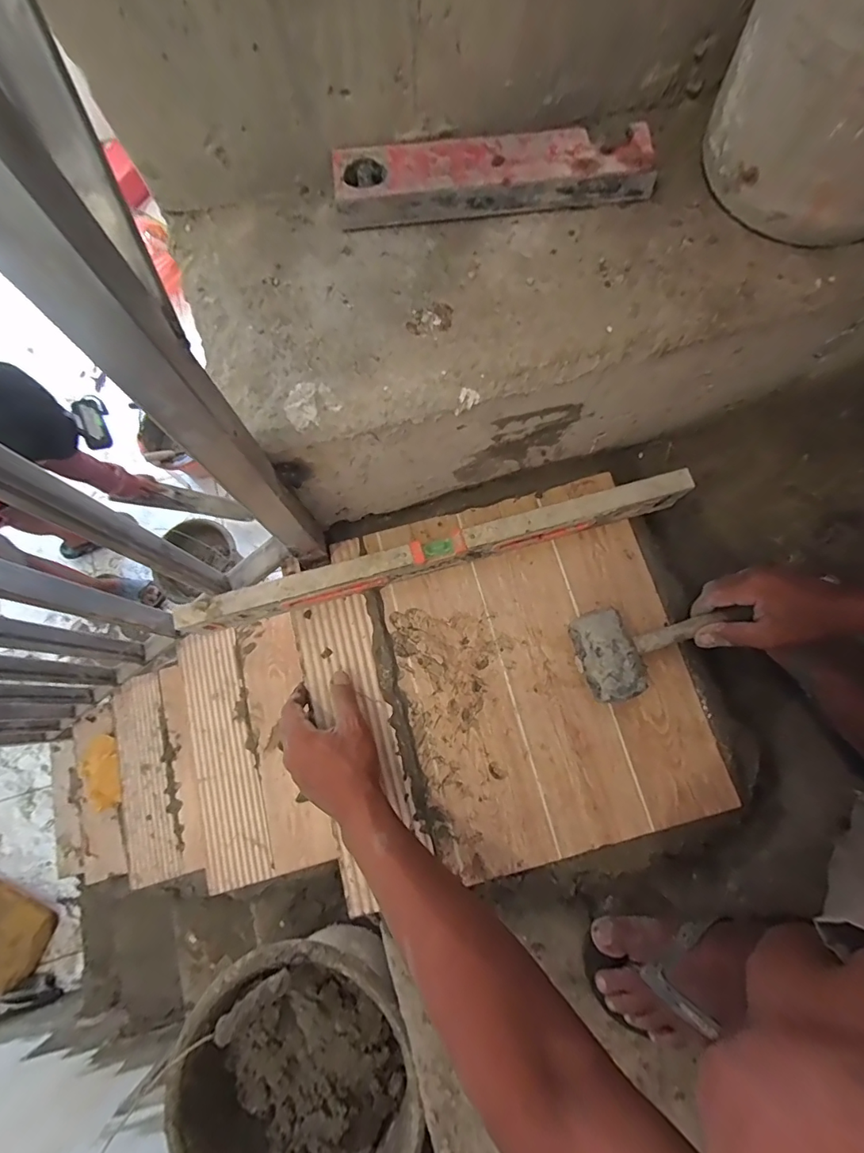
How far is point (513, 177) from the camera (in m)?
0.399
